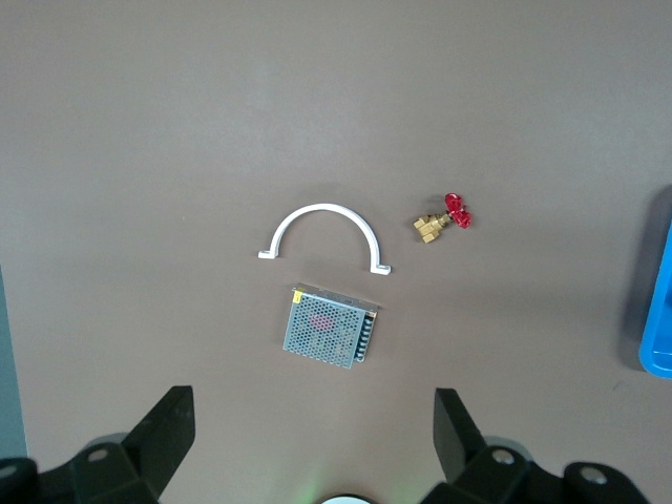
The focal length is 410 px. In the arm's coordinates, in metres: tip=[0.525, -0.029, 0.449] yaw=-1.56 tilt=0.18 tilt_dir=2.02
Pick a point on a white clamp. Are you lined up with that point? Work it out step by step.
White clamp: pixel (379, 268)
Going straight down, the gripper lands at: (383, 247)
Error right in the picture ≈ -0.005 m
Error up in the picture ≈ -0.027 m
Picture right, in the arm's axes = (cos(yaw), sin(yaw)) = (cos(-1.56), sin(-1.56)) = (0.011, -1.000)
Picture up, in the arm's axes = (-sin(yaw), cos(yaw)) = (1.000, 0.011)
Move = error right * picture right + error up * picture up = -0.005 * (0.011, -1.000) + (-0.027) * (1.000, 0.011) = (-0.027, 0.005) m
Goal = tip + move = (0.525, -0.029) + (-0.027, 0.005) = (0.498, -0.024) m
Length of the move = sqrt((-0.027)^2 + 0.005^2) = 0.027 m
Lined up (within 0.02 m)? 0.027 >= 0.02, so no
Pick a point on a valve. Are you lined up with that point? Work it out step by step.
Valve: pixel (431, 226)
Going straight down, the gripper lands at: (383, 247)
Error right in the picture ≈ 0.067 m
Error up in the picture ≈ 0.034 m
Picture right, in the arm's axes = (cos(yaw), sin(yaw)) = (cos(-1.56), sin(-1.56)) = (0.011, -1.000)
Picture up, in the arm's axes = (-sin(yaw), cos(yaw)) = (1.000, 0.011)
Move = error right * picture right + error up * picture up = 0.067 * (0.011, -1.000) + 0.034 * (1.000, 0.011) = (0.035, -0.067) m
Goal = tip + move = (0.525, -0.029) + (0.035, -0.067) = (0.560, -0.096) m
Length of the move = sqrt(0.035^2 + (-0.067)^2) = 0.076 m
Lined up (within 0.02 m)? 0.076 >= 0.02, so no
